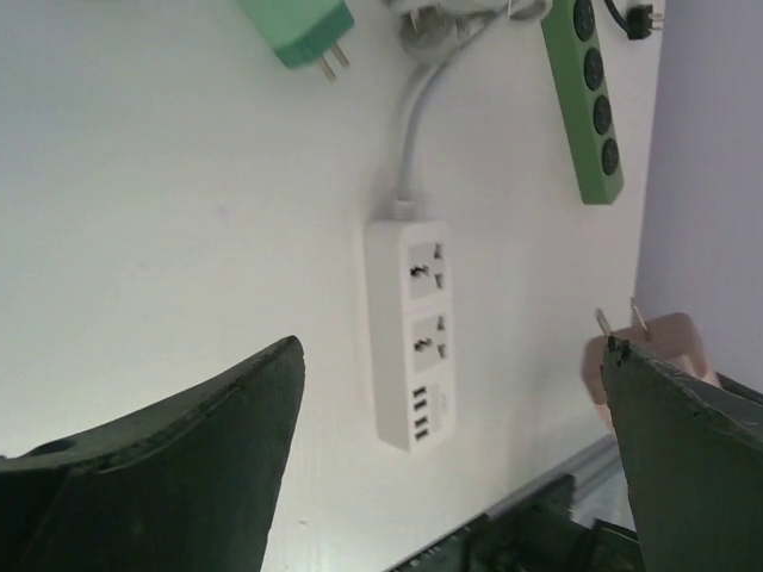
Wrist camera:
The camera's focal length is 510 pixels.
[INFO] the white power strip grasp width: 5.7 cm
[INFO] farther from viewpoint the white power strip vs the teal plug: the white power strip
[INFO] the white power strip longest visible dimension: 15.5 cm
